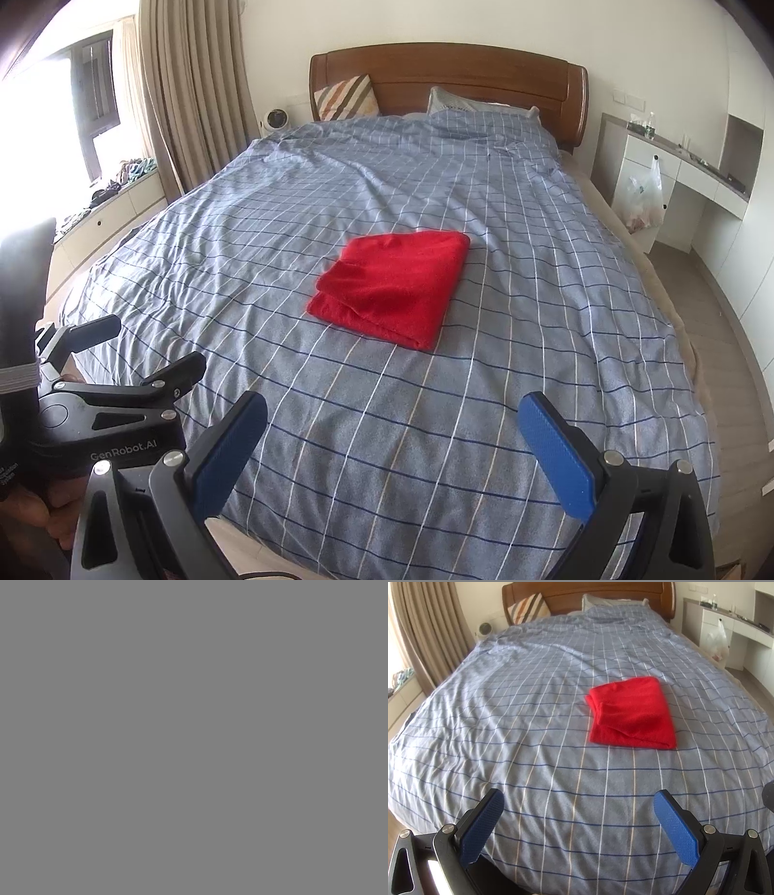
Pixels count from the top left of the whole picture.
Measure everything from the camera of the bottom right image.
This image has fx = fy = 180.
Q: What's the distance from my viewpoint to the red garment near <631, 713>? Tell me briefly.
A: 0.366 m from the camera.
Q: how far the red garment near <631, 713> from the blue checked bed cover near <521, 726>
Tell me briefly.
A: roughly 0.266 m
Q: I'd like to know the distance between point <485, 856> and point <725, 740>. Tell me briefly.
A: Roughly 0.579 m in a straight line.
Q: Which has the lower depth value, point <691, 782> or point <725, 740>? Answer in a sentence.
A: Point <691, 782> is in front.
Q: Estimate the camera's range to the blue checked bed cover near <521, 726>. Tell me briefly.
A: Somewhere near 0.437 m.
